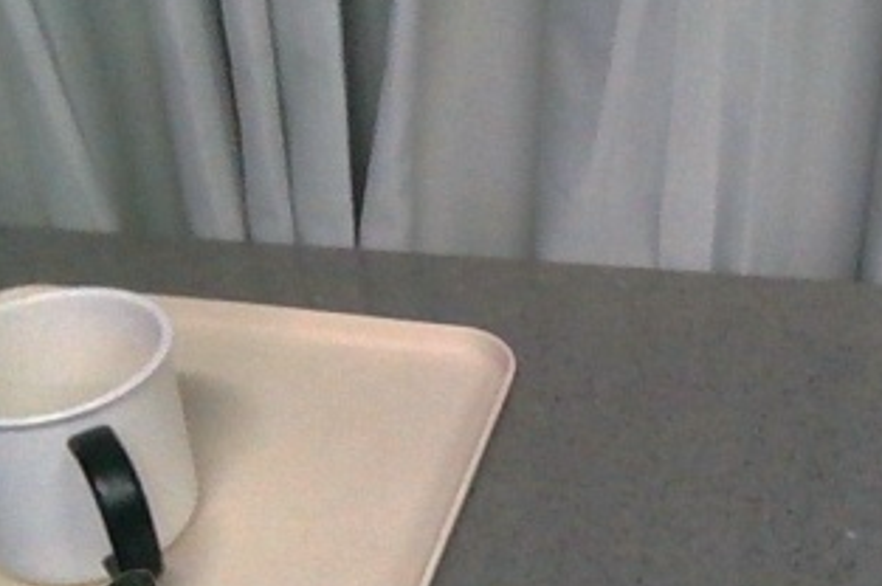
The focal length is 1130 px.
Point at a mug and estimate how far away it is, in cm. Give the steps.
Location: (49, 387)
Endpoints: (32, 294), (78, 584)
Size in pixels = sqrt((78 - 32)**2 + (584 - 294)**2) = 294 px
Actual size ~ 12.0 cm
Distance = focal length * actual size / size in pixels = 1130 * 12.0 / 294 = 46.1 cm
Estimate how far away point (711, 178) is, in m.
0.626
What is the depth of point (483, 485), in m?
0.502
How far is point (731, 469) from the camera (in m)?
0.510
